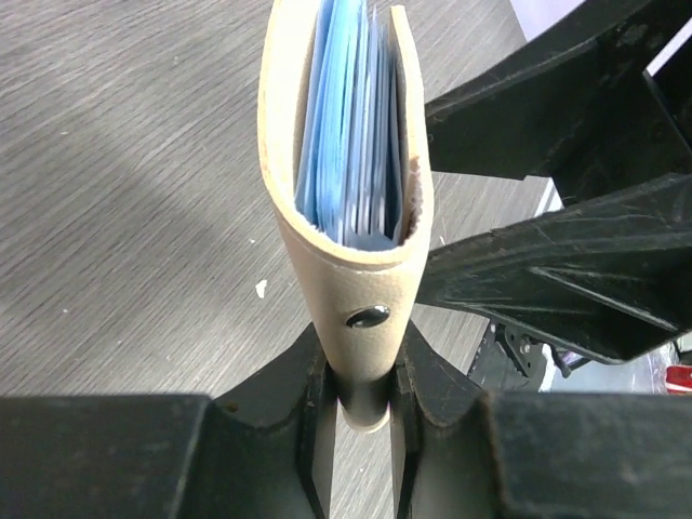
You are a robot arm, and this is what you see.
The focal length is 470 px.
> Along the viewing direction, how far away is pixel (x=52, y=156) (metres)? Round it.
0.21 m
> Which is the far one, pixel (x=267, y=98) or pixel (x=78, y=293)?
pixel (x=78, y=293)
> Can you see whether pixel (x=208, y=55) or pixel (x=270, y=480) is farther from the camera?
pixel (x=208, y=55)
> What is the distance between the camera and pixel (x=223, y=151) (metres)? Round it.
0.26 m
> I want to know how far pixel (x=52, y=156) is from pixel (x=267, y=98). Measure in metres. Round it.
0.18 m
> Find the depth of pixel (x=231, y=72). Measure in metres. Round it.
0.27 m
